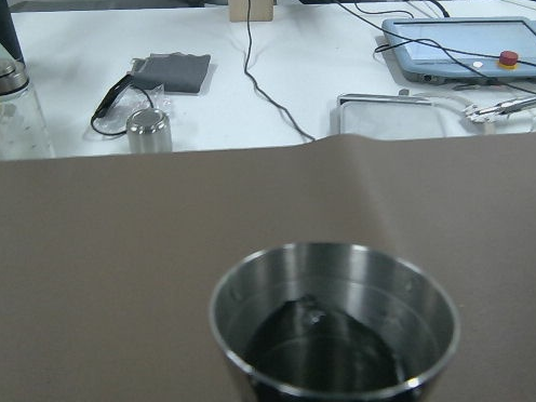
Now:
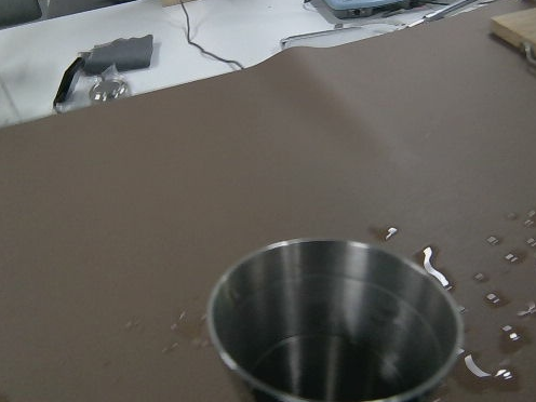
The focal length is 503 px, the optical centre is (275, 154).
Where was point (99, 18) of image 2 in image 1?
[164, 21]
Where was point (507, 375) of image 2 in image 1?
out of view
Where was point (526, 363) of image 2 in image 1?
out of view
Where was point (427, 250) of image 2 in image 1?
out of view
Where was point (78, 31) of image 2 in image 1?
[139, 32]
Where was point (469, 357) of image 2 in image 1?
out of view
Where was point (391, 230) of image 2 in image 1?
out of view
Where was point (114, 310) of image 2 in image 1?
out of view
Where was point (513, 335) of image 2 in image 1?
out of view
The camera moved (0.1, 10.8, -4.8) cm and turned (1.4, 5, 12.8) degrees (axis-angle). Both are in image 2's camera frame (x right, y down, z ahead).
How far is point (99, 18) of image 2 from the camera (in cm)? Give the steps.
In image 1: (164, 21)
Lens distortion: small
Without the rotation = (164, 21) rotated by (-1.4, -5, -12.8) degrees = (92, 64)
Parallax in y = 64 - 18 = 46 px
Pixels from centre = 64 - 154 = -90 px
Depth = (focal length * move down - pixels from centre * move ahead) / parallax = (503 * 10.8 - (-90) * (-4.8)) / 46 = (5432.4 - 432) / 46 = 5000.4 / 46 = 108.7 cm
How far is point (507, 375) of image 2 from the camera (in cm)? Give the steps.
In image 1: out of view, so can't triangulate
Depth ≈ 25.8 cm
